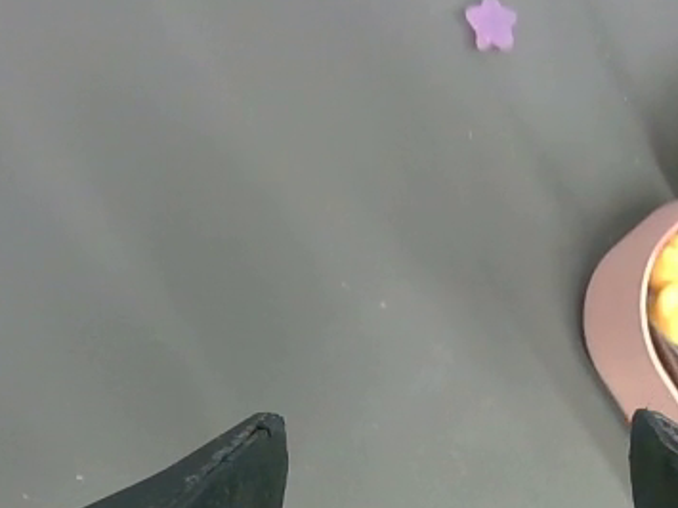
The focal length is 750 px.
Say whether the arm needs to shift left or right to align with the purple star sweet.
Right.
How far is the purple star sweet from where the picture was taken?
Approx. 28.8 cm.
